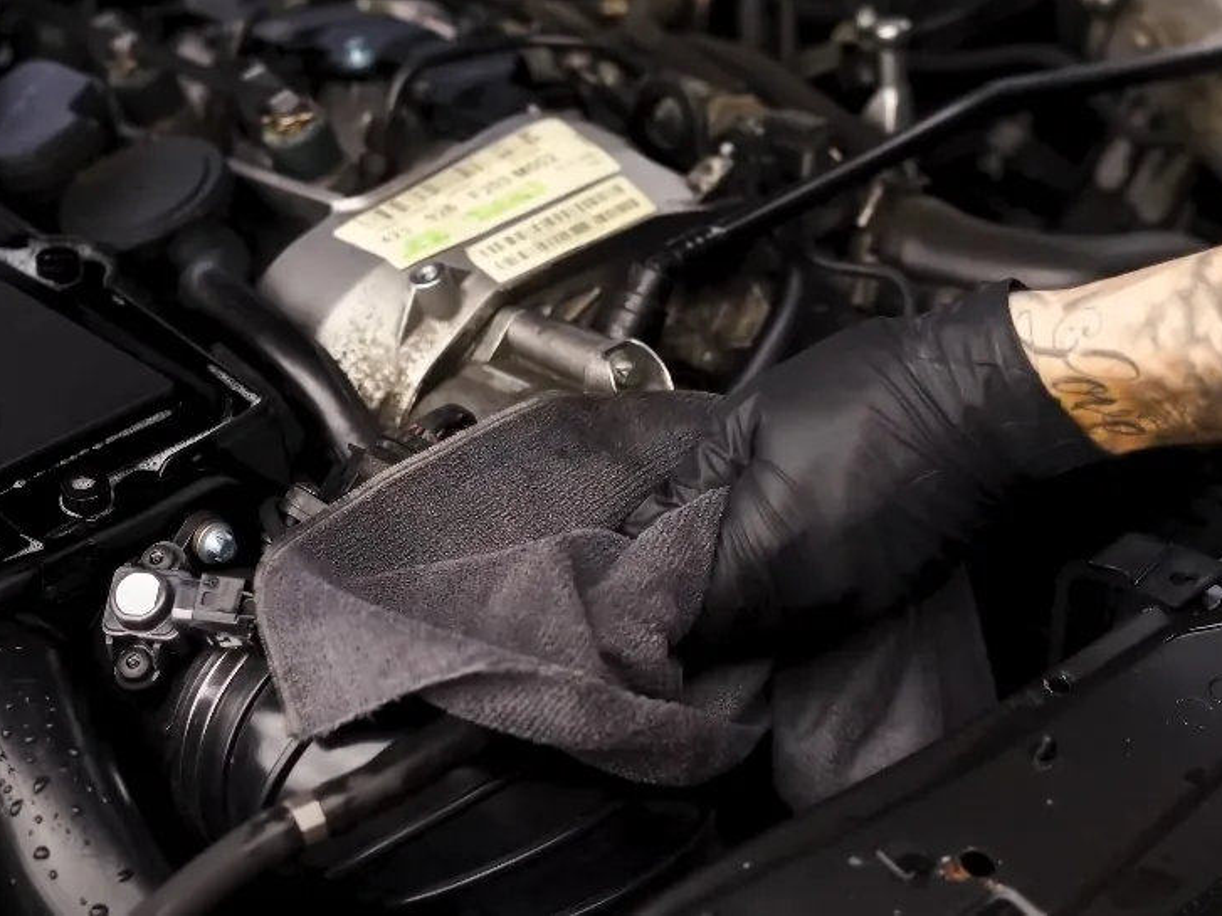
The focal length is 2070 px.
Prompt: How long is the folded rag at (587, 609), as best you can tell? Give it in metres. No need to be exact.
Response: Roughly 0.28 meters.

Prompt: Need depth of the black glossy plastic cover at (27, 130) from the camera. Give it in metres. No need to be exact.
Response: The depth is 1.05 meters.

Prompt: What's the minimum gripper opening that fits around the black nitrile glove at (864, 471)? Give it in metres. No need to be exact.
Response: About 0.11 meters.

